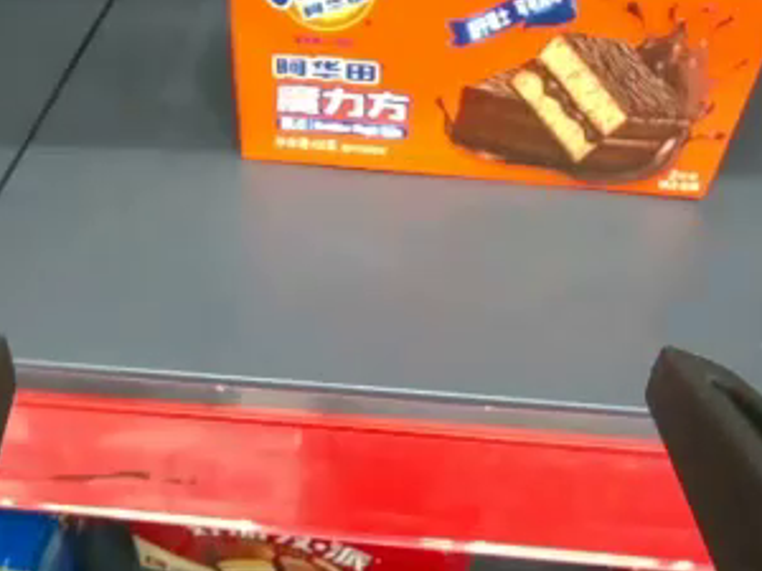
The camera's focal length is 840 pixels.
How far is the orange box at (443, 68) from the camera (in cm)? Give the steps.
True span ~ 17.2 cm
Opposite edges: (234, 68), (760, 68)
Span in pixels = 760 - 234 = 526 px
Depth = focal length * true span / span in pixels = 840 * 17.2 / 526 = 27.5 cm
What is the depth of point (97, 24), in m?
0.41
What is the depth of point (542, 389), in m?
0.24
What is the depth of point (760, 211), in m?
0.29
